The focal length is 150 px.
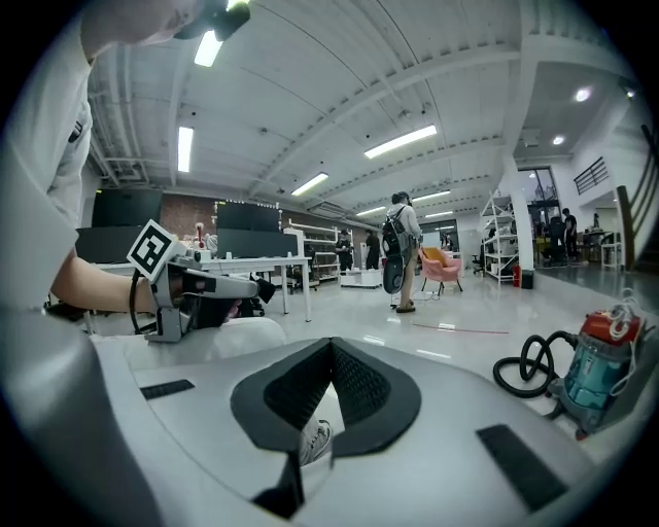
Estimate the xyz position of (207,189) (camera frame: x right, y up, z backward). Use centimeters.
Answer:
(-337.8, 196.1, -327.8)

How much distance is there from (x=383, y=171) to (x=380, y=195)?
5.328 ft

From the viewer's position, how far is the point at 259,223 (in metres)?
1.434

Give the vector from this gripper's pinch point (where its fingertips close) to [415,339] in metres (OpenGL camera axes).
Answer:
(0.705, -0.596, -1.042)

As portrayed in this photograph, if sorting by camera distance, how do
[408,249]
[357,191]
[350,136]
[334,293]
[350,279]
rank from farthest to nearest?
[357,191]
[350,279]
[334,293]
[350,136]
[408,249]

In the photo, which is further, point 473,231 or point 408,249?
point 473,231

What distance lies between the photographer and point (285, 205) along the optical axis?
484.4 centimetres

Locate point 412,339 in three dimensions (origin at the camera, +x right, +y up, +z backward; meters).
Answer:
(0.674, -0.651, -1.159)

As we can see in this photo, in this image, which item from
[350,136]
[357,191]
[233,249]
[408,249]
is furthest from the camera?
[357,191]

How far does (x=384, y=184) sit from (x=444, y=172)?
5.595 feet

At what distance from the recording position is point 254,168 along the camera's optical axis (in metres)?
2.947

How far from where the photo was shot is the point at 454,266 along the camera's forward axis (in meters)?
2.447

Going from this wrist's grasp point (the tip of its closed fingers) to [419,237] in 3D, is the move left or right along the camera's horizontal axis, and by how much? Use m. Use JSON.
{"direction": "right", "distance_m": 0.993}

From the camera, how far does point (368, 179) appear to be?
11.930 ft

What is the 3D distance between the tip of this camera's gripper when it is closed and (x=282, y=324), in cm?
180.9

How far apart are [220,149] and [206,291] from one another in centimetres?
349.8

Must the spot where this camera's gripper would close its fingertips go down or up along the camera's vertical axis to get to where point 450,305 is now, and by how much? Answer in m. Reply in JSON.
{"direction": "down", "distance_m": 0.534}

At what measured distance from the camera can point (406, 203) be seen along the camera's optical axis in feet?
5.700

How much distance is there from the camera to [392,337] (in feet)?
4.070

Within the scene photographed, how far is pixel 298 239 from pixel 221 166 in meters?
2.870

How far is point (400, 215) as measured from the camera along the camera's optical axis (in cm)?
164.0

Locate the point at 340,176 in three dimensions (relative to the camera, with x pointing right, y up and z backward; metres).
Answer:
(0.186, 2.223, -3.697)

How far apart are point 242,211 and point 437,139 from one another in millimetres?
3464

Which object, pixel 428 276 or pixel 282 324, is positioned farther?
pixel 428 276

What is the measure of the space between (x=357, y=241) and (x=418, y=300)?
3.746 meters

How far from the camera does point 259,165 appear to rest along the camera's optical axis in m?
2.874

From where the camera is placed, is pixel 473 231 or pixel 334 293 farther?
pixel 473 231
